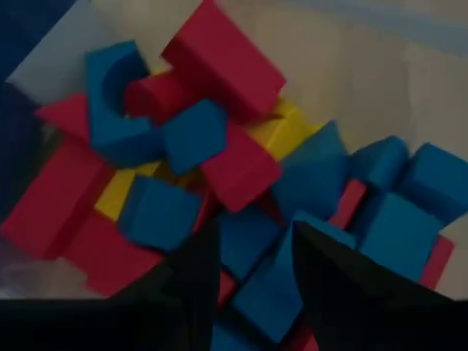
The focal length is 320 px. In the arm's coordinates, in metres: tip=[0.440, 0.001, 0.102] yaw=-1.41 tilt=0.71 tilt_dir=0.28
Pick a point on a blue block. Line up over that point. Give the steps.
Blue block: at (439, 184)
Going straight down, the gripper lands at: (263, 261)
Error right in the image ~ 0.078 m
Error up in the image ~ 0.025 m
Image right, in the arm's axes = (cos(yaw), sin(yaw)) = (cos(-1.41), sin(-1.41)) = (0.160, -0.987)
Image up, in the arm's axes = (-sin(yaw), cos(yaw)) = (0.987, 0.160)
Move = error right * image right + error up * image up = 0.078 * (0.160, -0.987) + 0.025 * (0.987, 0.160) = (0.037, -0.073) m
New position = tip + move = (0.440, 0.001) + (0.037, -0.073) = (0.477, -0.072) m
Length of the move = sqrt(0.037**2 + (-0.073)**2) = 0.082 m
Lined up to begin with (within 0.02 m)? 0.082 >= 0.02, so no
